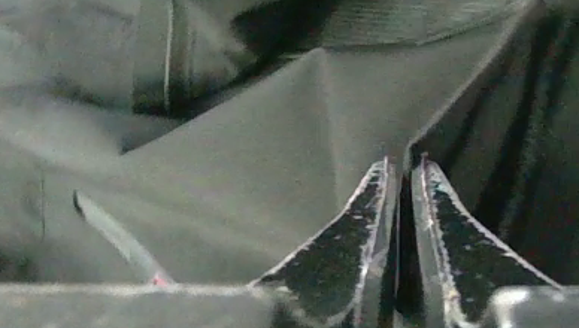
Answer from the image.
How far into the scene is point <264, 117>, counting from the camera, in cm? Close to 24.0 centimeters.
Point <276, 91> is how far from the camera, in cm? Depth: 23.7 centimeters.
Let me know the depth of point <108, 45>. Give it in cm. Roughly 35.9 centimeters from the viewpoint.
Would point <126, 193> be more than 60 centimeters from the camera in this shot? no
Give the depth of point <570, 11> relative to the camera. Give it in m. Approximately 0.171 meters.
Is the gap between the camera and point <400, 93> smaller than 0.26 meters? yes
